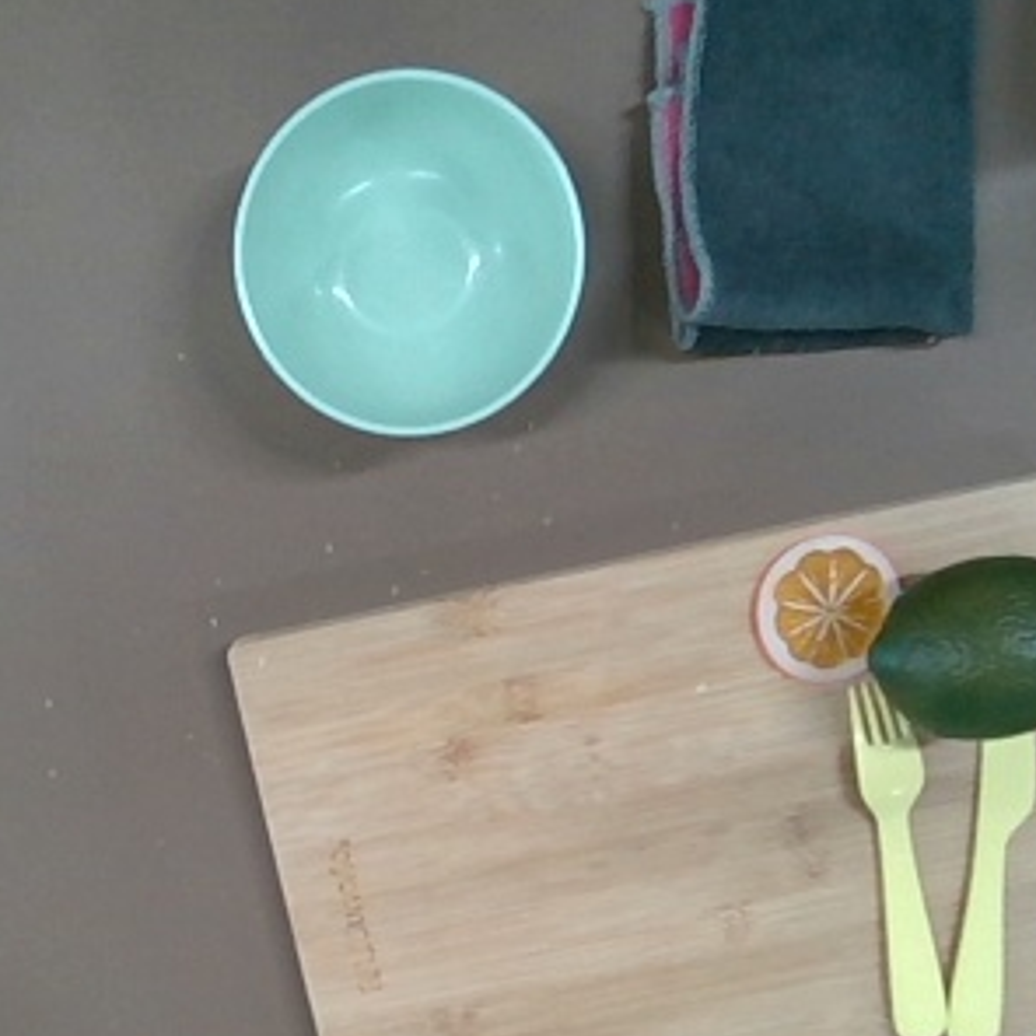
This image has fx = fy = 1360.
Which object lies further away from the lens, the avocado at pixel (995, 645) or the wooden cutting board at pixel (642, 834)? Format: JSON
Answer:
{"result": "wooden cutting board"}
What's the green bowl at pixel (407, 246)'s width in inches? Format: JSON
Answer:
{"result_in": 4.8}
